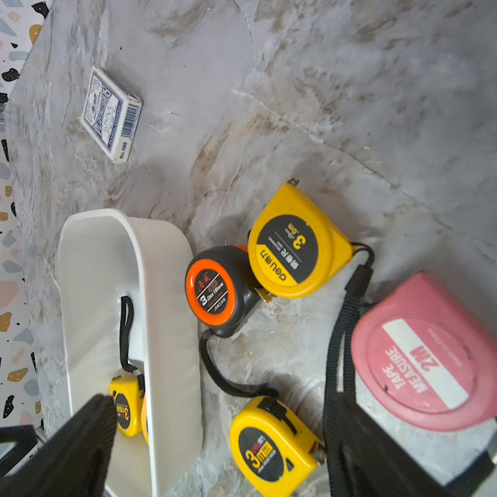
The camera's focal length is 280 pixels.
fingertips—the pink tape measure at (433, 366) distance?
10.0 cm
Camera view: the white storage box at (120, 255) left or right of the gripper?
Left
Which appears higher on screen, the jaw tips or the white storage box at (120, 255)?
The white storage box at (120, 255)
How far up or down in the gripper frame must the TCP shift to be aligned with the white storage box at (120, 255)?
Down by 7.0 cm
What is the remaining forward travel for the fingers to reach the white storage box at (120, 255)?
23.4 cm
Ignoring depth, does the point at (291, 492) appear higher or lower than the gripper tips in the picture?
Lower
